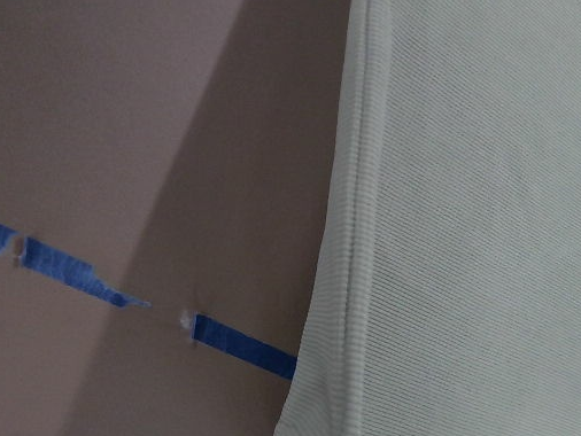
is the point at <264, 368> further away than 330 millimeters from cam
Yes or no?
no
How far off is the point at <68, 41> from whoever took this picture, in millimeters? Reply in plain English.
Looks like 194 millimeters.
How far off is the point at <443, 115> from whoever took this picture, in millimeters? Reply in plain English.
Looks like 253 millimeters.
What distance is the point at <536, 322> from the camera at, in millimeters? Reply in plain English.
It's roughly 280 millimeters from the lens.
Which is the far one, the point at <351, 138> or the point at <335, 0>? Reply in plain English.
the point at <335, 0>
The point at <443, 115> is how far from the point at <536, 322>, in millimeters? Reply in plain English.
I get 123 millimeters.
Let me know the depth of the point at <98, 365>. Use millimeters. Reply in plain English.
Roughly 197 millimeters.
